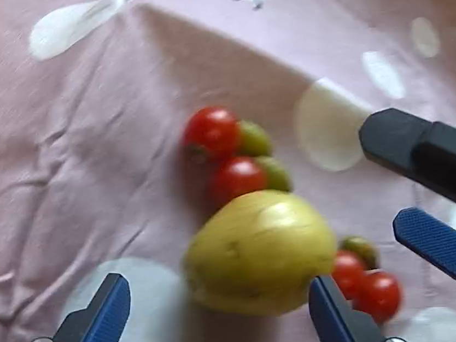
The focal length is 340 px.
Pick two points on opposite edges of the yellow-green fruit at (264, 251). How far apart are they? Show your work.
Actual span ≈ 6.0 cm
Edge pixels: (215, 311), (305, 202)
Span in pixels = √((305 - 215)² + (311 - 202)²) = 141 px
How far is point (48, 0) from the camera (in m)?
0.179
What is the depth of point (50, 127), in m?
0.120
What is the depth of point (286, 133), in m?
0.214
